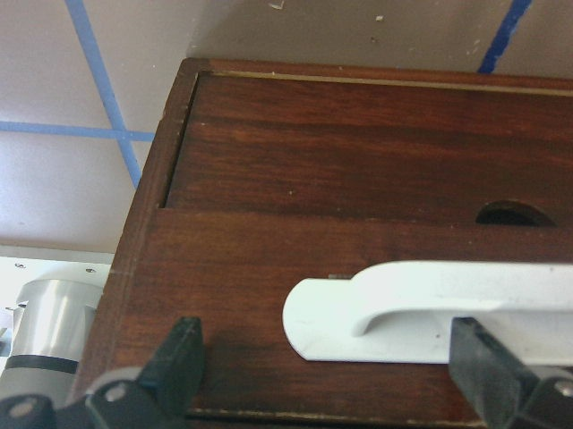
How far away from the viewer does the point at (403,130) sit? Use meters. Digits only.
0.22
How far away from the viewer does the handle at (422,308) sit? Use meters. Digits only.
0.13
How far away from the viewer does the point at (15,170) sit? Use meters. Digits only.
0.35
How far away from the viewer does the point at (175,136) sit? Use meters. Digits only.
0.21
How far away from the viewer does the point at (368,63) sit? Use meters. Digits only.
0.25
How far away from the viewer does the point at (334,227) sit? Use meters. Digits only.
0.18
